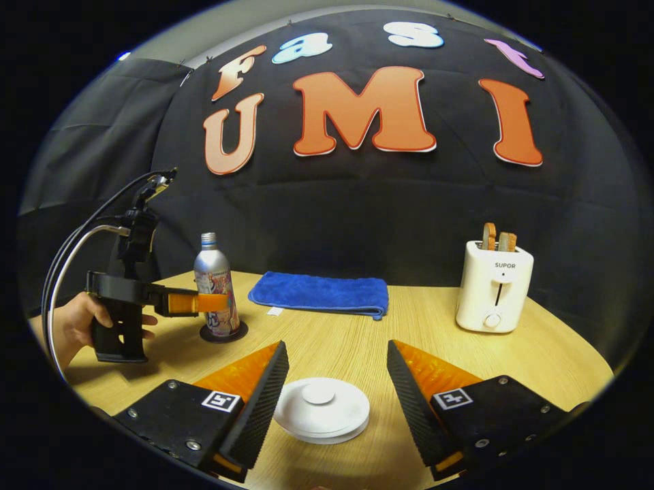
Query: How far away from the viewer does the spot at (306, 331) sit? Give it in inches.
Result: Approximately 13.9in
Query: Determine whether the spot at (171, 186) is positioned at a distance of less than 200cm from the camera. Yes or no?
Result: Yes
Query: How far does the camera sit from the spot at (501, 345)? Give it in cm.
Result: Approximately 22.2cm
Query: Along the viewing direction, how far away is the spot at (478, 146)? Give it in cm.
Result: Approximately 36.9cm
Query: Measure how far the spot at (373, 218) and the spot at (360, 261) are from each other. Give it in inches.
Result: Approximately 5.3in
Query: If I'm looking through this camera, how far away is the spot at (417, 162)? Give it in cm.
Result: Approximately 44.5cm
